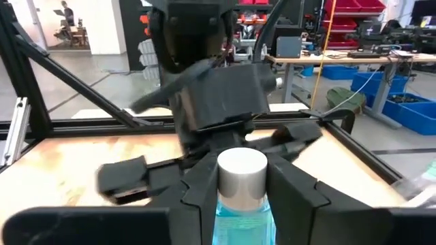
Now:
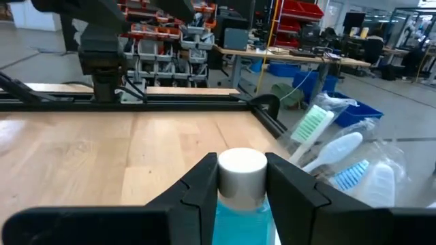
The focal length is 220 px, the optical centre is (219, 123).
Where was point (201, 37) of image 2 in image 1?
[253, 49]
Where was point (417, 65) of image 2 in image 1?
out of view
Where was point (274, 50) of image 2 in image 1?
[331, 54]
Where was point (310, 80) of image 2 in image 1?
[374, 82]
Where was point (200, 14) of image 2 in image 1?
[252, 27]
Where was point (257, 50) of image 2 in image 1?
[312, 55]
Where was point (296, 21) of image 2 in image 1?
[351, 18]
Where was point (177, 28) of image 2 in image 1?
[230, 42]
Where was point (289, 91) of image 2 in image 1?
[349, 96]
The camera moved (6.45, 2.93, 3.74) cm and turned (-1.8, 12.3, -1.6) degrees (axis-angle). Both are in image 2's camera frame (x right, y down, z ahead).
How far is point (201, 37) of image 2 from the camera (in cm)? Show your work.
In image 1: (253, 49)
Lens distortion: small
With the camera's turn undone = (253, 49) rotated by (1.8, -12.3, 1.6) degrees = (208, 42)
Disparity in x = 208 - 201 = 7 px, too small to triangulate
Depth by eye ≈ 199.1 cm
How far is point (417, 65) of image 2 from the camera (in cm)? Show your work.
In image 1: out of view, so can't triangulate
Depth by eye ≈ 479.6 cm
